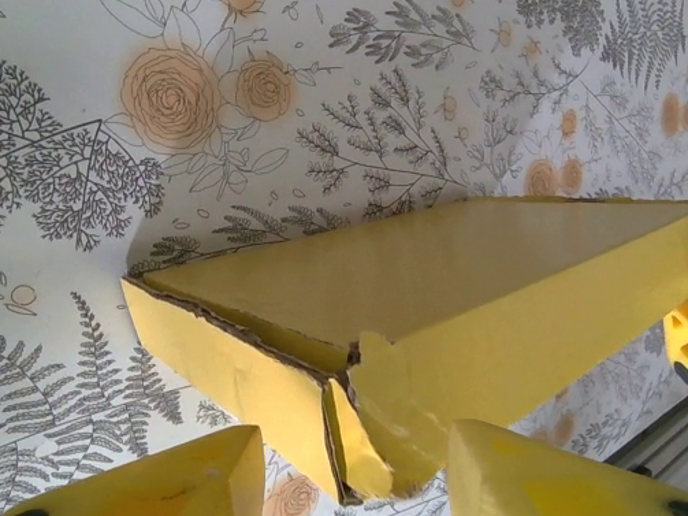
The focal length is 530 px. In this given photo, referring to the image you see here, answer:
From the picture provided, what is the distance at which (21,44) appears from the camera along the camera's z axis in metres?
0.18

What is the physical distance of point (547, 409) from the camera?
41.0 centimetres

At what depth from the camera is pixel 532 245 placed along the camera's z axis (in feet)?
0.60

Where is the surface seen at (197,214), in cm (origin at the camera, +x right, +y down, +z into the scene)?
(-6.1, -1.8, 22.1)

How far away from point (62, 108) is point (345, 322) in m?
0.13

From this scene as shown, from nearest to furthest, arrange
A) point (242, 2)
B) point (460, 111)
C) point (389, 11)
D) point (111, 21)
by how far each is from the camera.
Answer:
1. point (111, 21)
2. point (242, 2)
3. point (389, 11)
4. point (460, 111)

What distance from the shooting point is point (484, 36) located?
317 millimetres

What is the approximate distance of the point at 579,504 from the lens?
7.2 cm

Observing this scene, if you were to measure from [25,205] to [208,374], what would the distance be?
3.52 inches

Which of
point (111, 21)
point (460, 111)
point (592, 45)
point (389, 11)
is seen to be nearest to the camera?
point (111, 21)

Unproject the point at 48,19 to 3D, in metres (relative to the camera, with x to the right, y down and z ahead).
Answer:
(-0.101, -0.081, 0.180)

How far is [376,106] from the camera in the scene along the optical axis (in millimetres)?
272

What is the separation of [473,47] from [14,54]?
0.24 meters

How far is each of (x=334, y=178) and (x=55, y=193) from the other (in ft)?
0.40

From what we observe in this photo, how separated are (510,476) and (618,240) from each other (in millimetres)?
129

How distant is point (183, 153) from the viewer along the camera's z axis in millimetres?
214

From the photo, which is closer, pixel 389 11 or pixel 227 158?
pixel 227 158

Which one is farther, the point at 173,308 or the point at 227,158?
the point at 227,158

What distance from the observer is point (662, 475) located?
0.57 metres

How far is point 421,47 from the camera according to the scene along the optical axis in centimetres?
28.7

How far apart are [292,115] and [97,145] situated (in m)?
0.09

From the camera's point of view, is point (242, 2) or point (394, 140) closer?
point (242, 2)

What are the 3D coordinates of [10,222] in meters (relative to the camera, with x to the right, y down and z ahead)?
(-0.114, -0.012, 0.181)
